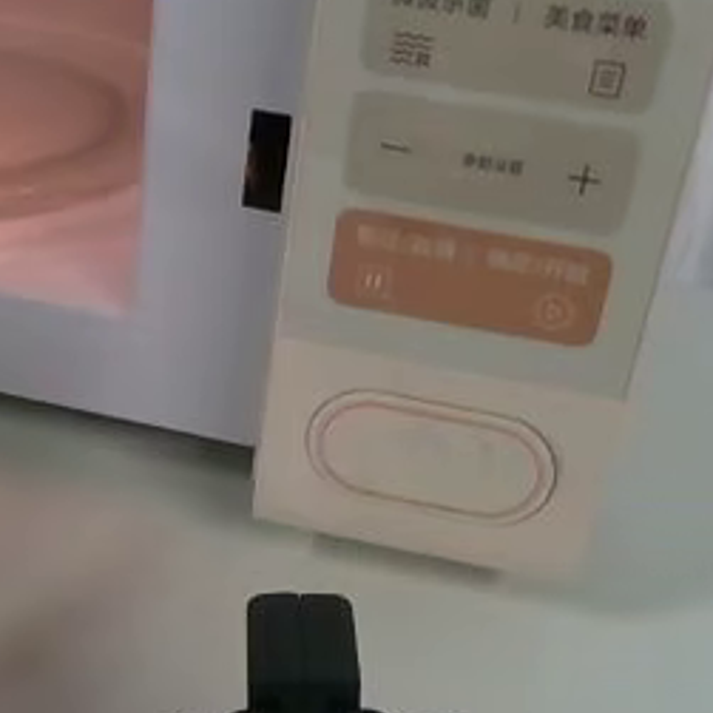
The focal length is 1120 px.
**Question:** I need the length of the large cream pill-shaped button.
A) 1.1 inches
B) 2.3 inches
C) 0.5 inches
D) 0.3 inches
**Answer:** B

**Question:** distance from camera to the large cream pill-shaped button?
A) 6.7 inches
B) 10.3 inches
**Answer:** B

